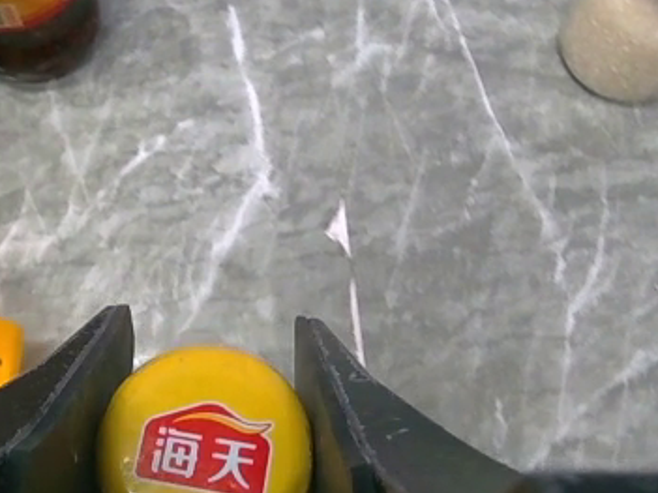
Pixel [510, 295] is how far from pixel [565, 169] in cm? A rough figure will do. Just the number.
7

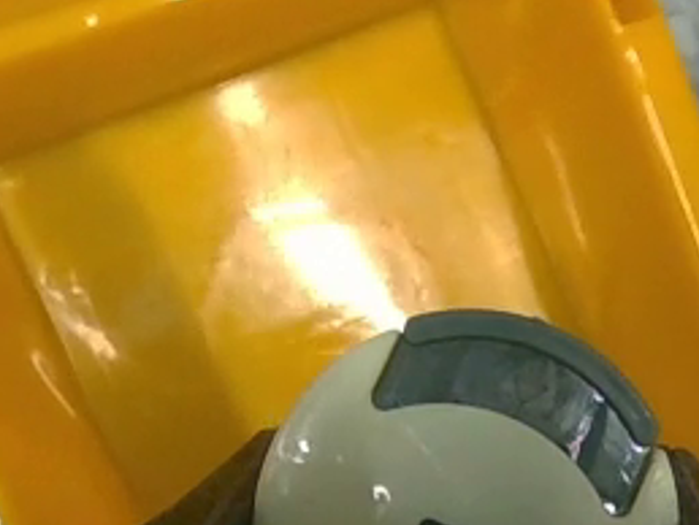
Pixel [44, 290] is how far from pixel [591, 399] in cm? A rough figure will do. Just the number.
14

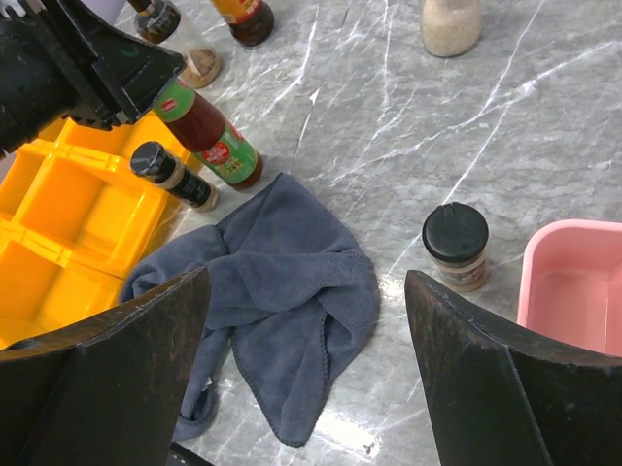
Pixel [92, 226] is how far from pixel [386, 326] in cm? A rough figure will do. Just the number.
45

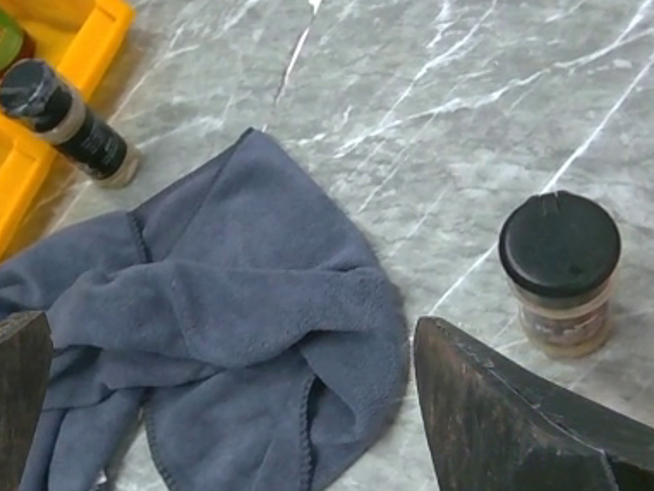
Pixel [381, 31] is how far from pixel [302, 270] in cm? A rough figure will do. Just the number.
18

